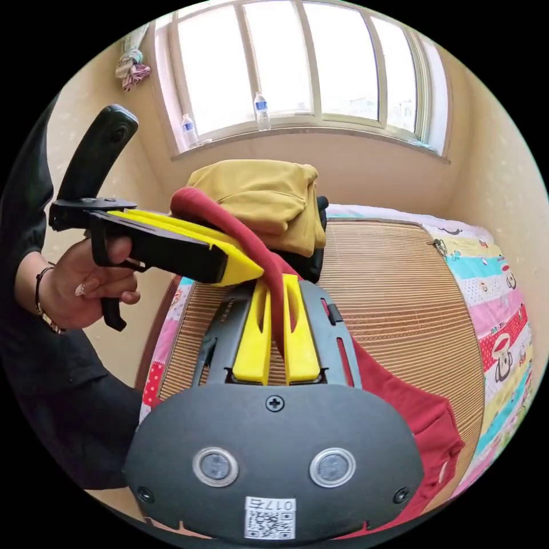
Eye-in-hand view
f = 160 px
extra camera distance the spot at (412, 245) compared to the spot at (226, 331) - 321 mm
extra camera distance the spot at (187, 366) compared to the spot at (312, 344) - 208 mm
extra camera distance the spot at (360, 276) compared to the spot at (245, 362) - 309 mm
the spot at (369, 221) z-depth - 485 mm
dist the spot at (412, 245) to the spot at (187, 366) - 705 mm
